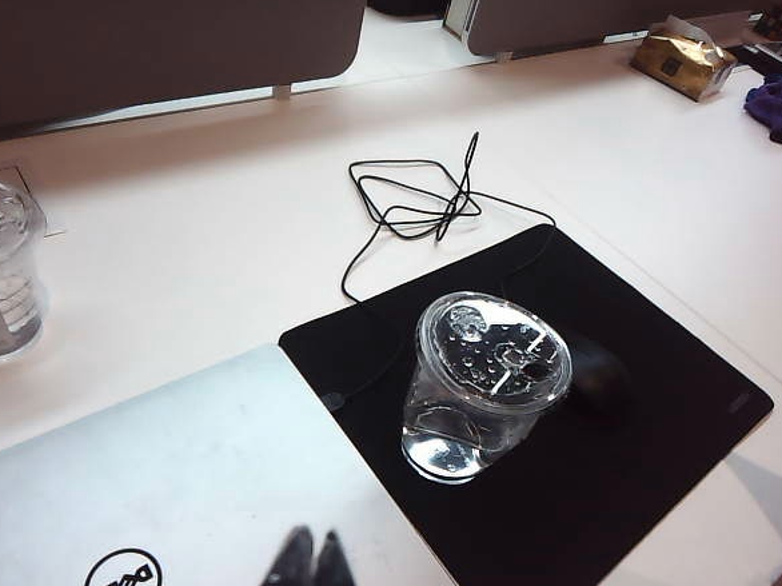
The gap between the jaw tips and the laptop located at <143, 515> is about 31 centimeters.
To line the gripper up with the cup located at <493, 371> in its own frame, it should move 8 centimeters right and 13 centimeters down.
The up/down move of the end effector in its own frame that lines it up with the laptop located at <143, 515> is 21 centimeters down.
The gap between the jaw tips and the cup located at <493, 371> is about 27 centimeters.
